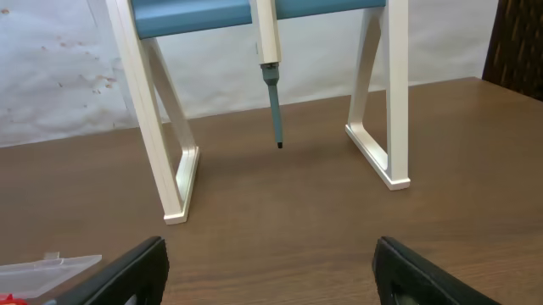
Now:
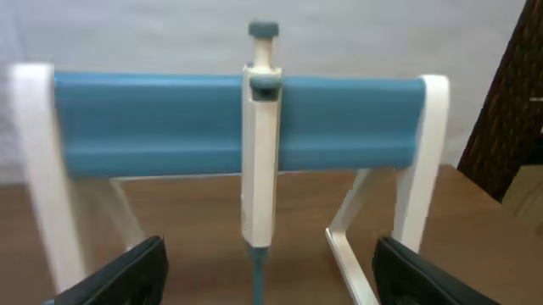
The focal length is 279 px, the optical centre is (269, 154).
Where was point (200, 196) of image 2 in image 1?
[236, 123]
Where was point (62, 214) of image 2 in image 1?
[136, 65]
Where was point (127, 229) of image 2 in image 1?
[180, 121]
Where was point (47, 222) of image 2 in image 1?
[128, 72]
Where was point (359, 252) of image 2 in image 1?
[377, 139]
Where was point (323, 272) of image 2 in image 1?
[345, 153]
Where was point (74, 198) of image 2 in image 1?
[142, 55]
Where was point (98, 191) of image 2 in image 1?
[156, 76]
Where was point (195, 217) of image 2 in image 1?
[233, 135]
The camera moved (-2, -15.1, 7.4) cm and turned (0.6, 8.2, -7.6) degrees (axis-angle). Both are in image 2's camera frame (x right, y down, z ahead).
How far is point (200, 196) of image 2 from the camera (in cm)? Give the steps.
In image 1: (236, 123)
Lens distortion: small
With the camera's turn undone = (236, 123) rotated by (-0.6, -8.2, 7.6) degrees = (199, 118)
Parallax in y = 118 − 196 = -78 px
Pixels from centre = 118 − 154 = -36 px
Depth = (focal length × move down − pixels from centre × move ahead) / parallax = (279 × (-15.1) − (-36) × 7.4) / (-78) = (-4212.9 − (-266.4)) / (-78) = -3946.5 / (-78) = 50.6 cm
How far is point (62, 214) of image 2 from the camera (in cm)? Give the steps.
In image 1: (136, 65)
Lens distortion: small
With the camera's turn undone = (136, 65) rotated by (-0.6, -8.2, 7.6) degrees = (98, 40)
Parallax in y = 40 − 214 = -174 px
Pixels from centre = 40 − 154 = -114 px
Depth = (focal length × move down − pixels from centre × move ahead) / parallax = (279 × (-15.1) − (-114) × 7.4) / (-174) = (-4212.9 − (-843.6)) / (-174) = -3369.3 / (-174) = 19.4 cm
